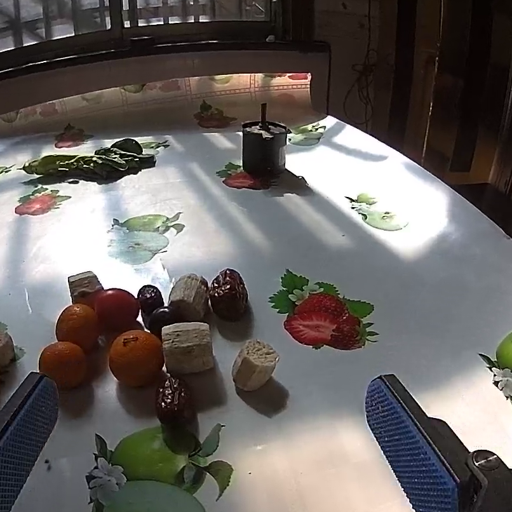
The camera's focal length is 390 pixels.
1. When you look at this photo, can you tell me which of the two, the similar pale chunk at x=187, y=343 or the dark cup at x=265, y=140, is positioned farther away from the camera that took it?
the dark cup
2. What's the dark cup at x=265, y=140's width? I need it in centimeters.
around 5.4 centimeters
3. How much is the width of the similar pale chunk at x=187, y=343? I need it in centimeters.
around 2.8 centimeters
